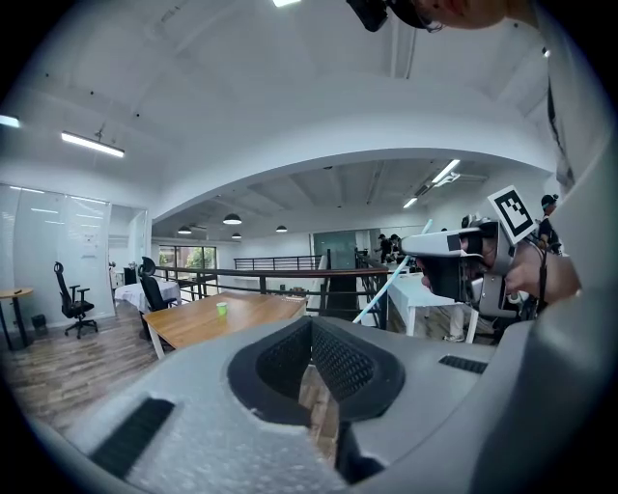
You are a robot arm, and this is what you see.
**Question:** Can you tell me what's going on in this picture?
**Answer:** A wide fisheye view from a gripper shows a bright, open office with tables, rolling chairs and railings, while a hand on the right holds another device with a black-and-white square marker on it.

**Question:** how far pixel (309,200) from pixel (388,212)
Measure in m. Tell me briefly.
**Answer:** Pixel (309,200) and pixel (388,212) are 3.94 meters apart.

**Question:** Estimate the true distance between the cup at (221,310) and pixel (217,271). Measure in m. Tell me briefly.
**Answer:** Straight-line distance, the cup at (221,310) to pixel (217,271): 1.13 meters.

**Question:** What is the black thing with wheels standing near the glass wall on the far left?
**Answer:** It's an office chair.

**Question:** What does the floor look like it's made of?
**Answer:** It looks like wood or wood-style planks.

